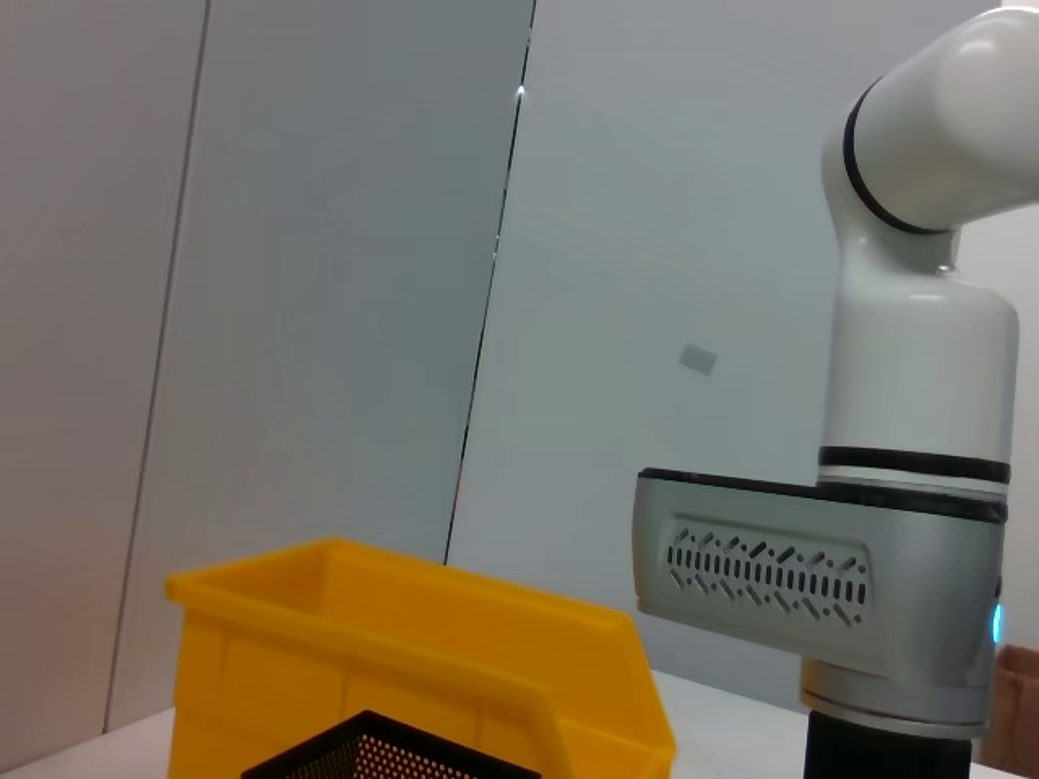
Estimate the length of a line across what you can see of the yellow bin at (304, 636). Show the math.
Physical span ≈ 22.5 cm
Edges: (181, 659), (645, 659)
Span in pixels = 645 − 181 = 464 px
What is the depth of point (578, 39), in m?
0.908
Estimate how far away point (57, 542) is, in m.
0.497
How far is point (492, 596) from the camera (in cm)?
52.9
